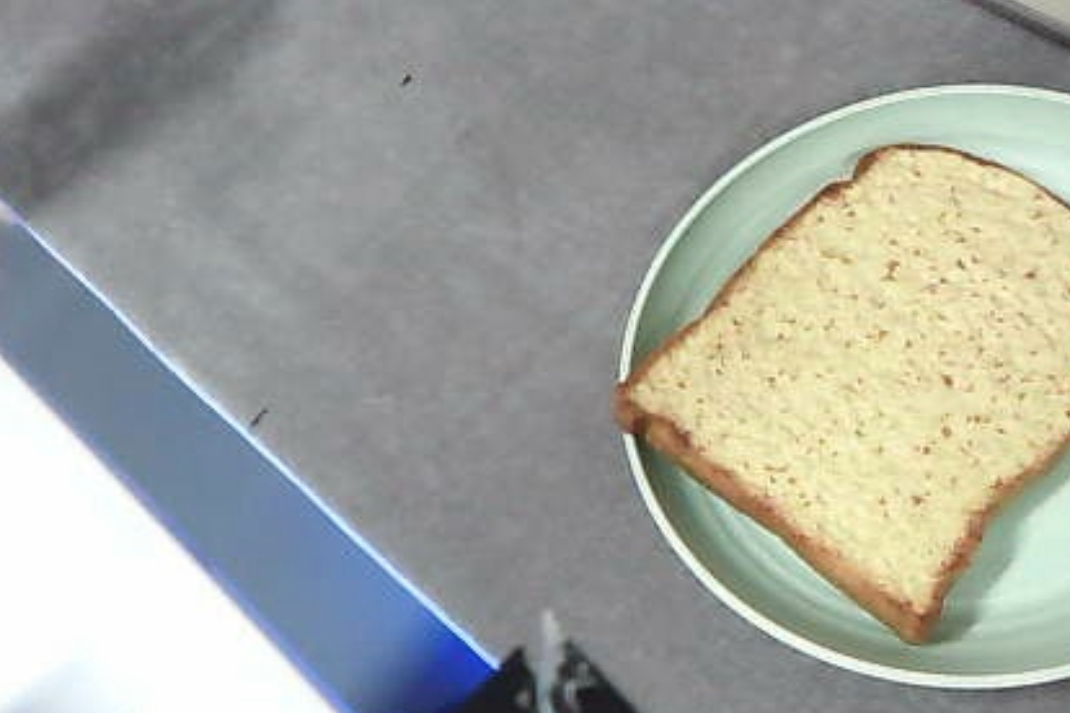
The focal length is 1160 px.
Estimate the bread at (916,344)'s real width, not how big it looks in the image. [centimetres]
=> 10.9 cm
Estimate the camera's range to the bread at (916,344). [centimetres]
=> 35.3 cm
